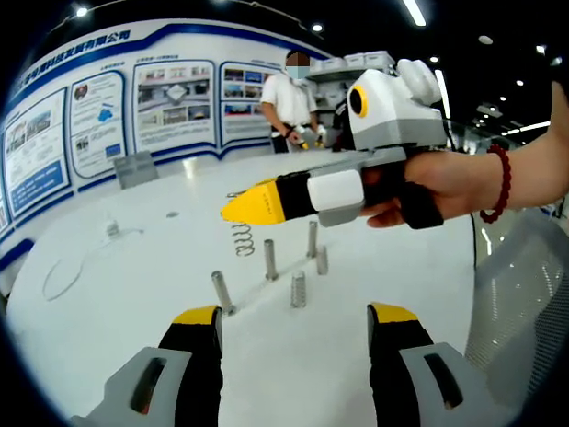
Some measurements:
What is the depth value of the point at (407, 159)? Answer: 11.6 cm
What is the depth value of the point at (130, 182)? Answer: 131.0 cm
What is the depth value of the point at (449, 262)? Answer: 23.6 cm
What is the depth value of the pins at pixel (299, 291)? Answer: 22.1 cm
What is the depth value of the point at (199, 110)? Answer: 183.5 cm
What is the depth value of the point at (329, 363)? Answer: 13.5 cm
